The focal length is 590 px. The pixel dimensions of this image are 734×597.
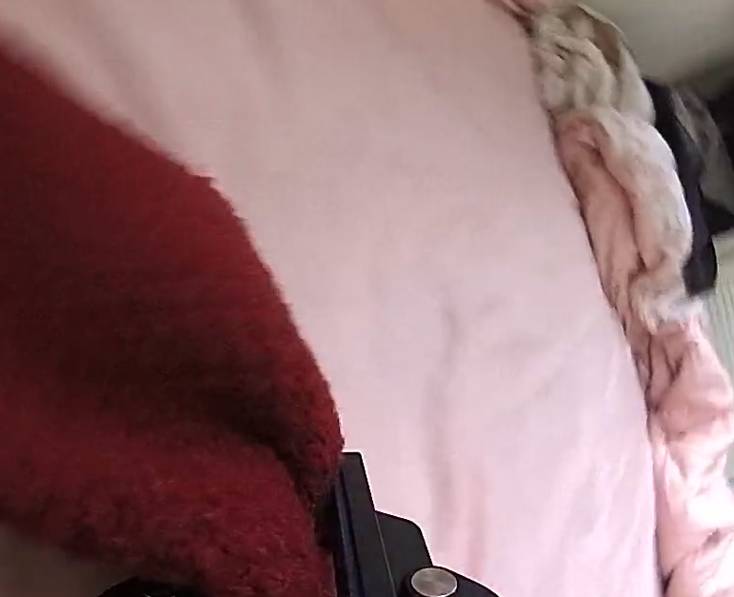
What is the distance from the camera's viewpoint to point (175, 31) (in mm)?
169

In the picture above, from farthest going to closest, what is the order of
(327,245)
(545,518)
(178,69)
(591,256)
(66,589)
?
(591,256) > (545,518) > (327,245) > (178,69) > (66,589)

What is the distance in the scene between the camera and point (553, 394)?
444 mm

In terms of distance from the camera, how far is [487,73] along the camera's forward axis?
50.7 centimetres

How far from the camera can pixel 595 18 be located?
854mm

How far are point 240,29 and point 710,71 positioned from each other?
1.943 m

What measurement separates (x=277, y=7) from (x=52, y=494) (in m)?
0.212

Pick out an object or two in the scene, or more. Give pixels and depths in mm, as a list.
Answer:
- pink bed sheet (342,142): 239 mm
- bunched pink duvet (694,408): 950 mm

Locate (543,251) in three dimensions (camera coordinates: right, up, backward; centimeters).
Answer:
(16.5, 4.4, -53.0)

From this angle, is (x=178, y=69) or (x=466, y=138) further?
(x=466, y=138)

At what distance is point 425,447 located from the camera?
0.241 metres

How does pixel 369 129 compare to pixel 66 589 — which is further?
pixel 369 129

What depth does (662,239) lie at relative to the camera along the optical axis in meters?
0.859

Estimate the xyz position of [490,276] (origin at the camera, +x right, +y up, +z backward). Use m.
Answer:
(0.080, 0.014, -0.373)

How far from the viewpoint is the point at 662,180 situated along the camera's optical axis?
0.821 m

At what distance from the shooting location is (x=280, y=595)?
73 mm

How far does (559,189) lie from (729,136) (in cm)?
137.1

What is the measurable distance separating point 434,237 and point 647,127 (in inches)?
28.24
